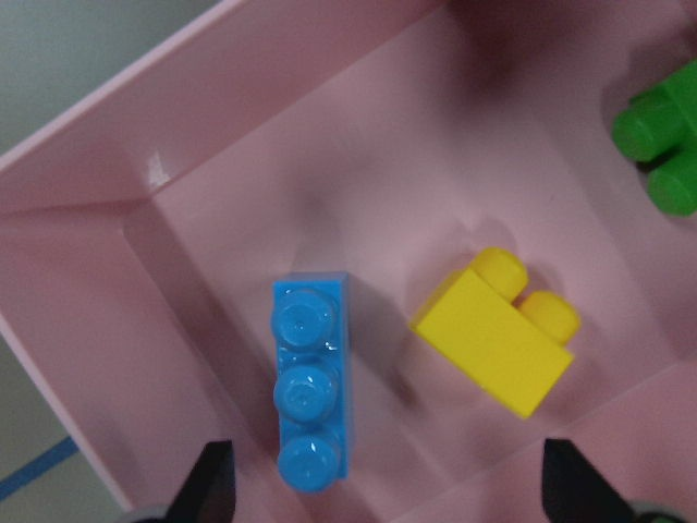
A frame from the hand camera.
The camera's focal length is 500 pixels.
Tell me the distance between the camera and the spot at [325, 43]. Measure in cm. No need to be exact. Looks like 21 cm.
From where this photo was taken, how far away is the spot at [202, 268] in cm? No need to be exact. 28 cm from the camera.
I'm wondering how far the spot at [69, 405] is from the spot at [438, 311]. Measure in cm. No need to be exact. My estimate is 15 cm.
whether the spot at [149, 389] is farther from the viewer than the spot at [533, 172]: No
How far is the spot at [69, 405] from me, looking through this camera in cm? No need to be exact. Its depth is about 18 cm.
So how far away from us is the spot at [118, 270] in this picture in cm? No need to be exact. 26 cm.
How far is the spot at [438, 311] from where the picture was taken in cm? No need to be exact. Somewhere near 23 cm.
